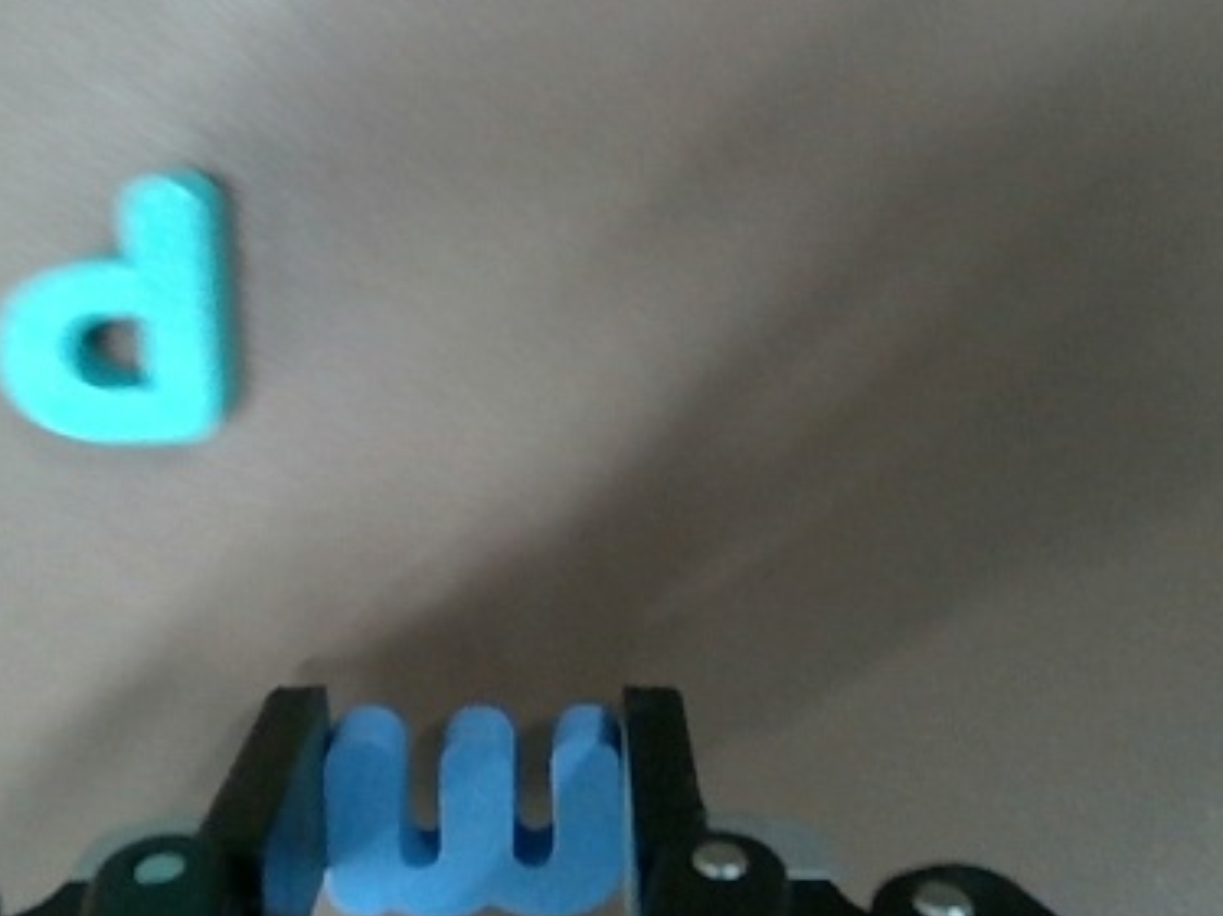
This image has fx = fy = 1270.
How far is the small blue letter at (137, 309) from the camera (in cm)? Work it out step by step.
Physical span ≈ 2.7 cm
Endpoints: (1, 309), (230, 309)
Apparent span = 230 - 1 = 229 px
Depth = focal length · physical span / apparent span = 1270 · 2.7 / 229 = 15.0 cm
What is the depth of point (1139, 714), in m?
0.166
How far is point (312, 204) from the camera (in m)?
0.154
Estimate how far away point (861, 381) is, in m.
0.158
